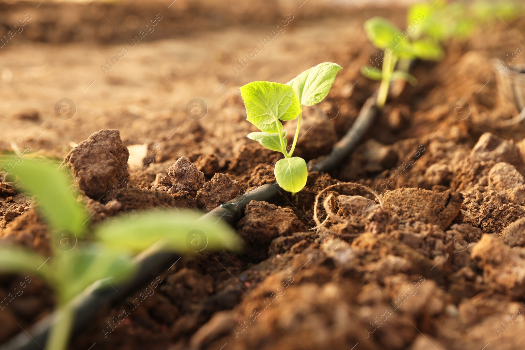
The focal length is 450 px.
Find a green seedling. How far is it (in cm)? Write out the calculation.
Pixel: (286, 109)
Edge pixels: (277, 182), (303, 71)
Span in the image = sqrt((303 - 277)^2 + (182 - 71)^2) = 114 px
Actual span: about 8.5 cm
Depth = focal length * actual span / span in the image = 450 * 8.5 / 114 = 33.6 cm
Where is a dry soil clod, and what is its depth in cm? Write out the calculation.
Pixel: (99, 164)
Edge pixels: (92, 198), (106, 129)
Span in the image = sqrt((106 - 92)^2 + (198 - 129)^2) = 70 px
Actual span: about 5.0 cm
Depth = focal length * actual span / span in the image = 450 * 5.0 / 70 = 32.1 cm
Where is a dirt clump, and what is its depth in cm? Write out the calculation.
Pixel: (424, 205)
Edge pixels: (383, 201), (458, 209)
Span in the image = sqrt((458 - 383)^2 + (209 - 201)^2) = 75 px
Actual span: about 5.6 cm
Depth = focal length * actual span / span in the image = 450 * 5.6 / 75 = 33.6 cm
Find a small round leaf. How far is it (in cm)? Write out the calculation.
Pixel: (291, 174)
Edge pixels: (288, 158), (295, 192)
Span in the image = sqrt((295 - 288)^2 + (192 - 158)^2) = 35 px
Actual span: about 2.6 cm
Depth = focal length * actual span / span in the image = 450 * 2.6 / 35 = 33.4 cm
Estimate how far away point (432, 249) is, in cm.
29.3
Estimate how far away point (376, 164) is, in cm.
43.9
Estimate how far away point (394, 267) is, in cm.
26.2
